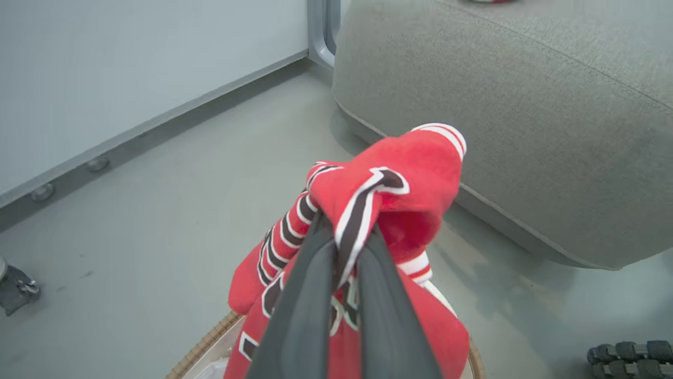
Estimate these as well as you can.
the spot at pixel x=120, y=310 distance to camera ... 37.2 cm.
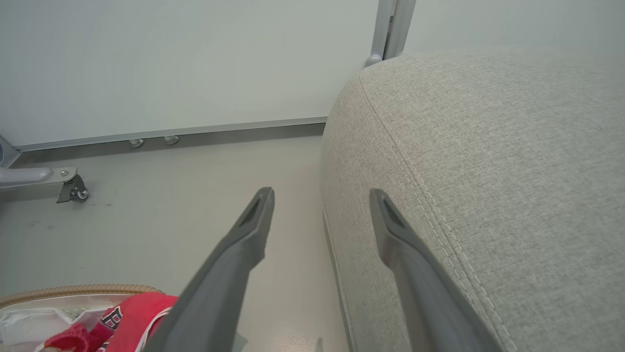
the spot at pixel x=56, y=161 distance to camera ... 66.6 cm.
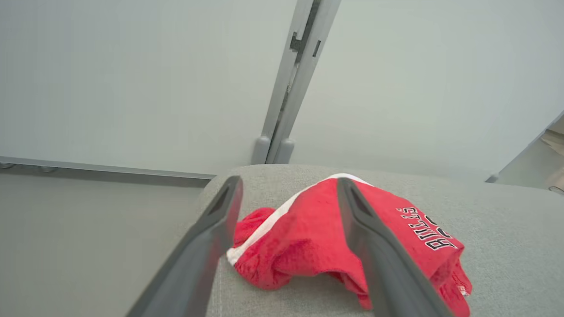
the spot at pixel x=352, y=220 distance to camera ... 8.4 cm.
